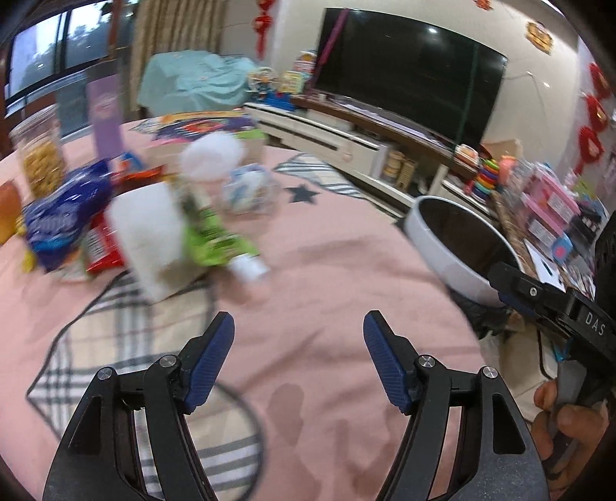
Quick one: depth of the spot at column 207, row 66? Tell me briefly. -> The distance from the camera to the spot at column 207, row 66 is 145.2 cm.
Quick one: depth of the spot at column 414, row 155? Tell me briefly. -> The distance from the camera to the spot at column 414, row 155 is 120.8 cm.
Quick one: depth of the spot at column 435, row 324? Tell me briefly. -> The distance from the camera to the spot at column 435, row 324 is 18.2 cm.
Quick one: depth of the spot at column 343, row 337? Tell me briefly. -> The distance from the camera to the spot at column 343, row 337 is 16.6 cm.
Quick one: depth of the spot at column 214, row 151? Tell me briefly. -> The distance from the camera to the spot at column 214, row 151 is 25.0 cm.
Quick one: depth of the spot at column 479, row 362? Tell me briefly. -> The distance from the camera to the spot at column 479, row 362 is 15.4 cm.
